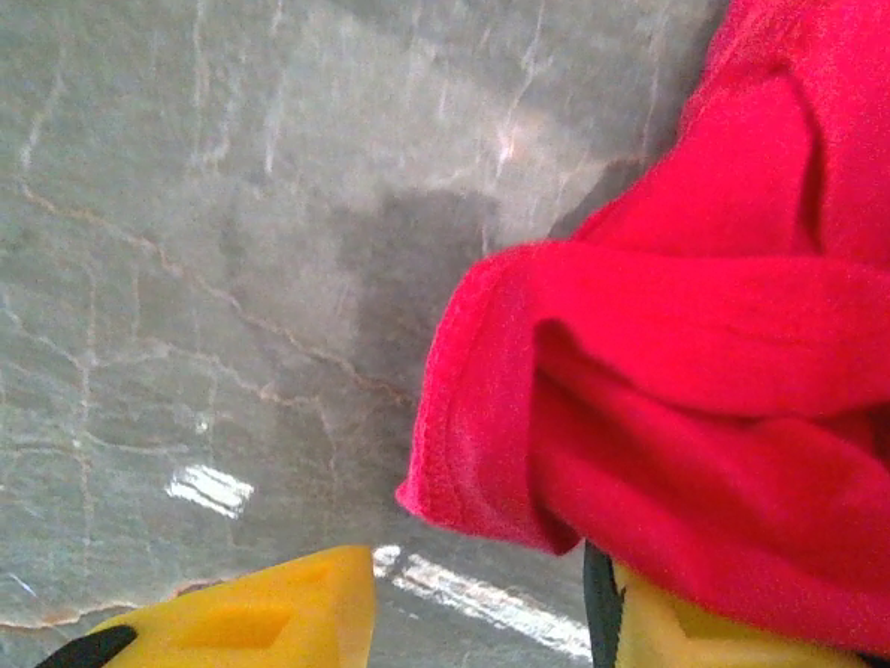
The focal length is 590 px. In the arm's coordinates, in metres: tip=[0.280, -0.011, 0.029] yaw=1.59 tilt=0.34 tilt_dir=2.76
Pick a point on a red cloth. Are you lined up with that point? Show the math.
Red cloth: at (705, 384)
Going straight down, the gripper lands at: (477, 557)
Offset right in the image ≈ 0.037 m
Offset up in the image ≈ 0.027 m
Image right, in the arm's axes = (cos(yaw), sin(yaw)) = (cos(1.59), sin(1.59)) = (-0.019, 1.000)
Image up, in the arm's axes = (-sin(yaw), cos(yaw)) = (-1.000, -0.019)
Move = offset right * image right + offset up * image up = 0.037 * (-0.019, 1.000) + 0.027 * (-1.000, -0.019) = (-0.028, 0.036) m
New position = tip + move = (0.280, -0.011) + (-0.028, 0.036) = (0.252, 0.025) m
Distance to move = sqrt((-0.028)^2 + 0.036^2) = 0.046 m
Lined up (within 0.02 m)? 0.046 >= 0.02, so no
